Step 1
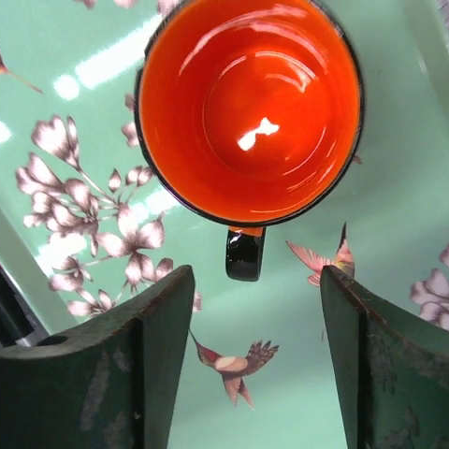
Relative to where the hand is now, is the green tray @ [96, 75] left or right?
Left
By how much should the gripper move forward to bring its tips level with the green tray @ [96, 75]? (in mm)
133 millimeters
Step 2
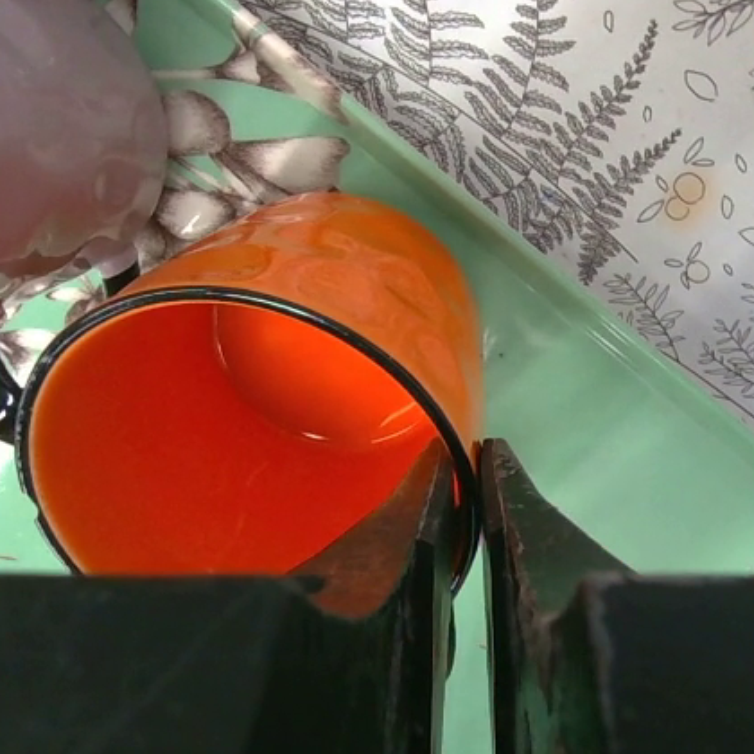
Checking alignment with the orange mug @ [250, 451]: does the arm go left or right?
Left
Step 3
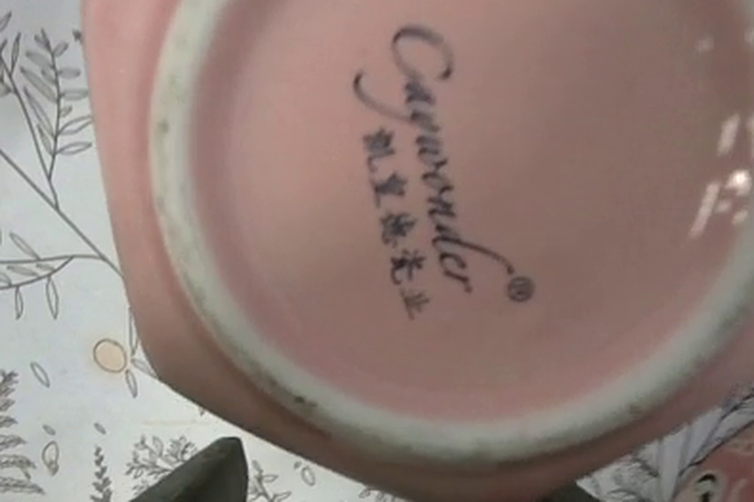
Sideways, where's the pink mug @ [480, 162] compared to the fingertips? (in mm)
12 millimeters to the right
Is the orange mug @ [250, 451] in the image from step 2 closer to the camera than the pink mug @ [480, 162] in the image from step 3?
No
